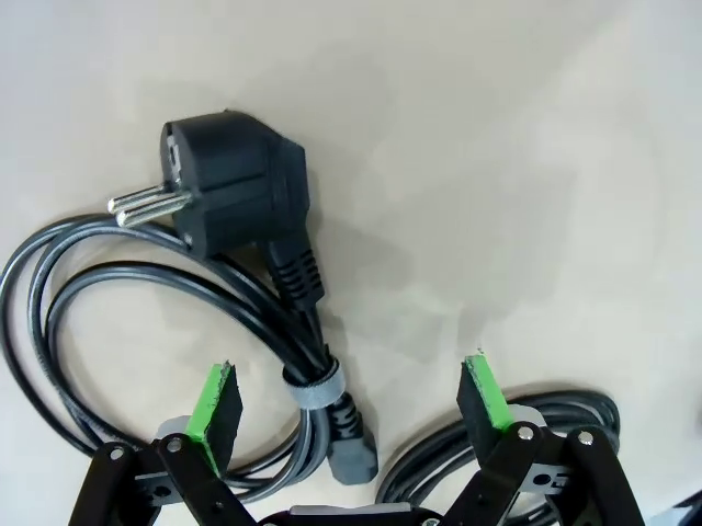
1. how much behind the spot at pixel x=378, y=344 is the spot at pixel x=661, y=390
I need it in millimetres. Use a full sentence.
The offset in depth of the spot at pixel x=661, y=390 relative to the spot at pixel x=378, y=344 is 35 millimetres.
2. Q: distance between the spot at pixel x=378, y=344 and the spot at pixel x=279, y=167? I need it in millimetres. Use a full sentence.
Measured point to point, the spot at pixel x=378, y=344 and the spot at pixel x=279, y=167 are 84 millimetres apart.
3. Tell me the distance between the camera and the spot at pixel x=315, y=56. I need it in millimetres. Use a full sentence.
The spot at pixel x=315, y=56 lies at roughly 106 millimetres from the camera.
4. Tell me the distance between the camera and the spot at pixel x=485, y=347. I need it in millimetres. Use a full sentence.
The depth at the spot at pixel x=485, y=347 is 158 millimetres.
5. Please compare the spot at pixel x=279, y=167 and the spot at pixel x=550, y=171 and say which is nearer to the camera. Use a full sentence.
Weighing the spot at pixel x=279, y=167 against the spot at pixel x=550, y=171 for camera distance, the nearer is the spot at pixel x=279, y=167.
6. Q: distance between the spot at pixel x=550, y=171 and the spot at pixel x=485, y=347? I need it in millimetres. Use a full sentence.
The direct distance between the spot at pixel x=550, y=171 and the spot at pixel x=485, y=347 works out to 76 millimetres.
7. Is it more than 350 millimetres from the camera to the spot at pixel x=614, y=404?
No.
